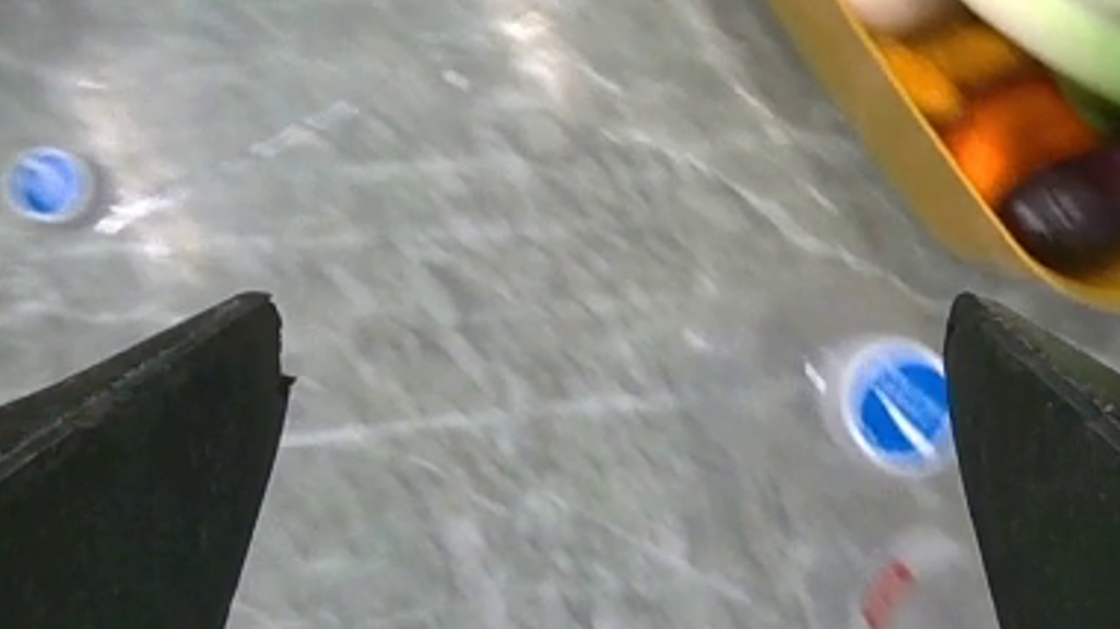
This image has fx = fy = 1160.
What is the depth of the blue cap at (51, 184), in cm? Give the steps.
Actual size ≈ 3.0 cm
Endpoints: (51, 148), (51, 224)
Apparent size = 224 − 148 = 76 px
Distance = focal length × actual size / apparent size = 1160 × 3.0 / 76 = 45.8 cm
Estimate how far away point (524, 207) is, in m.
0.481
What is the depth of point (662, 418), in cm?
47.9
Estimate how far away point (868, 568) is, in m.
0.483
